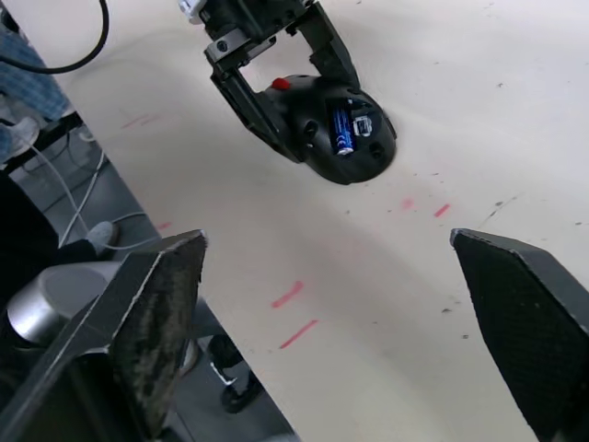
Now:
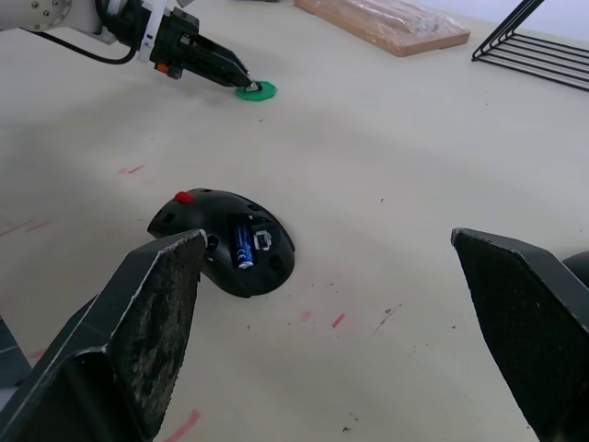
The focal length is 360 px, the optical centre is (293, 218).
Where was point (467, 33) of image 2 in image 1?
out of view
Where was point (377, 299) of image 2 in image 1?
[488, 190]
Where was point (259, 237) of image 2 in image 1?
[358, 123]
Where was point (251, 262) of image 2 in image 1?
[351, 149]
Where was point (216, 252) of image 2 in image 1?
[316, 138]
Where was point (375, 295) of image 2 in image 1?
[486, 186]
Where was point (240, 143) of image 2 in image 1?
[337, 26]
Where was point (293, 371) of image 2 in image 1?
[392, 255]
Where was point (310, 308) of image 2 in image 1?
[412, 196]
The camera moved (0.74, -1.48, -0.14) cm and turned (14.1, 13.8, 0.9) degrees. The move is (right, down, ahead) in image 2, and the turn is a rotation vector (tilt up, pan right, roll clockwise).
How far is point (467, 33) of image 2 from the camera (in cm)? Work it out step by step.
In image 1: out of view, so can't triangulate
Estimated depth: about 52.2 cm
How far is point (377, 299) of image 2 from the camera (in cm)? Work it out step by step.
In image 1: (488, 190)
Lens distortion: small
Without the rotation = (488, 190) rotated by (-14.1, -13.8, -0.9) degrees = (388, 276)
Parallax in y = 276 - 299 = -23 px
Pixels from centre = 276 - 218 = 58 px
Depth = (focal length * move down - pixels from centre * move ahead) / parallax = (360 * (-1.48) - 58 * (-0.14)) / (-23) = (-532.8 - (-8.12)) / (-23) = -524.68 / (-23) = 22.8 cm
